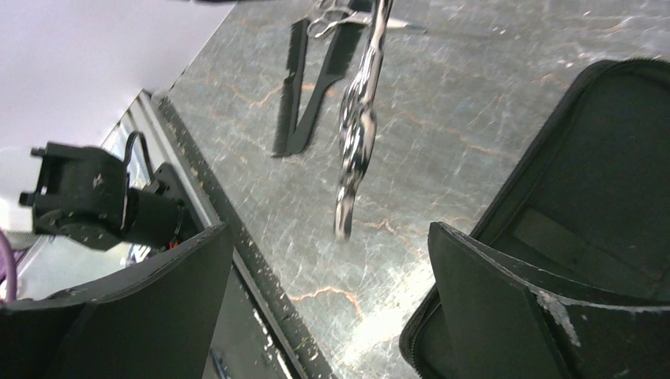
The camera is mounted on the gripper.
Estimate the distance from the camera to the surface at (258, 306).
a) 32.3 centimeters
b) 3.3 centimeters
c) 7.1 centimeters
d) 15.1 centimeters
a
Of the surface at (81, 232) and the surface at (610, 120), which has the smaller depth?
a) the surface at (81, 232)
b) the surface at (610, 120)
b
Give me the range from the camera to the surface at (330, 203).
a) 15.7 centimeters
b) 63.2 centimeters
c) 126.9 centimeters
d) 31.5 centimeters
d
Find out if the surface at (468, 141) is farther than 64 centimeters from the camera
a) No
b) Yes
a
